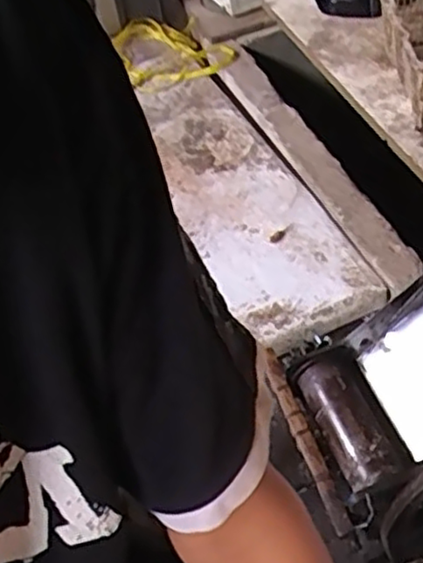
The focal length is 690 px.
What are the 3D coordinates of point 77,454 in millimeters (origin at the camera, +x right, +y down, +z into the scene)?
(-56, 74, 302)

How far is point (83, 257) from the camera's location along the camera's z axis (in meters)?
0.258

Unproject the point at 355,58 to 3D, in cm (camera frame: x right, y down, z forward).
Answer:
(29.9, -45.7, 141.1)

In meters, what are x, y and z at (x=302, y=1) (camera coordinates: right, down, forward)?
(0.208, -0.620, 1.547)

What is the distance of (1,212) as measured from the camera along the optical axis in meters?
0.247

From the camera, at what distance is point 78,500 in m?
0.320

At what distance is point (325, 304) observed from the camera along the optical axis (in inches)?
42.23

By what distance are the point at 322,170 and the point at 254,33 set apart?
51.5 centimetres

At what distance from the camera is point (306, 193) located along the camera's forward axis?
4.060ft

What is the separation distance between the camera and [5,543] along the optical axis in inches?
12.71

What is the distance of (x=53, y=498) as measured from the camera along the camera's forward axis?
0.320 m

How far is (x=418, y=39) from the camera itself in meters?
1.392

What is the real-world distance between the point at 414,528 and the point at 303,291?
51.2cm

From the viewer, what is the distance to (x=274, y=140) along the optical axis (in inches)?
53.68
